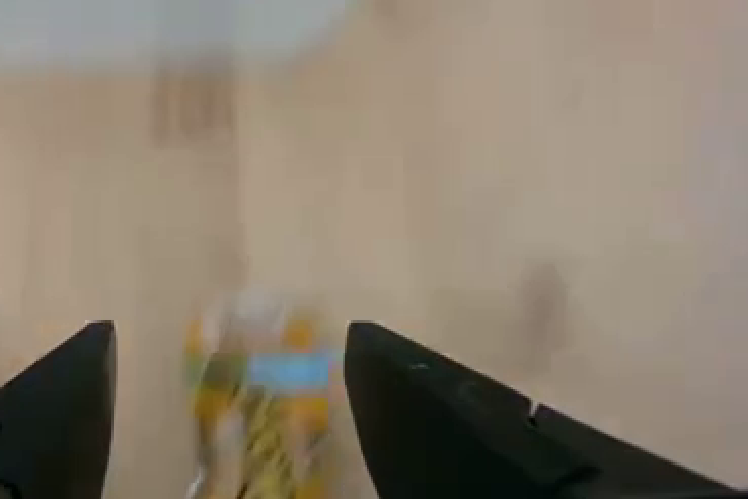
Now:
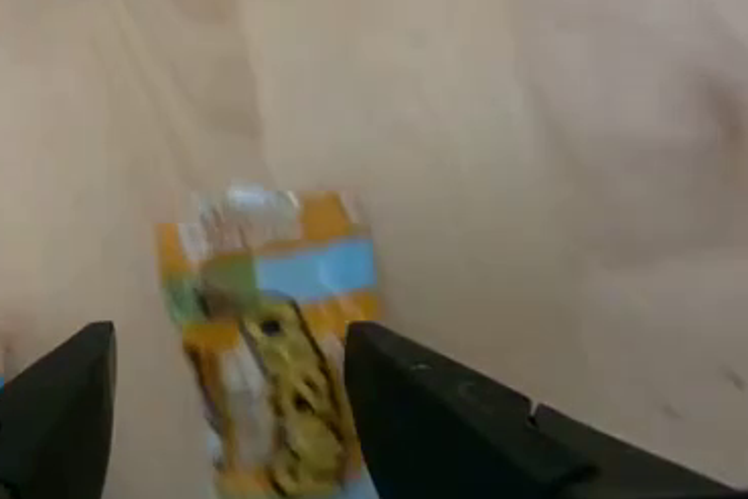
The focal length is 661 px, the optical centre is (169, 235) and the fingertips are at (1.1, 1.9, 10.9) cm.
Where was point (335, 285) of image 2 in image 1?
[301, 382]
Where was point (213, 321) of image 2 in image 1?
[216, 391]
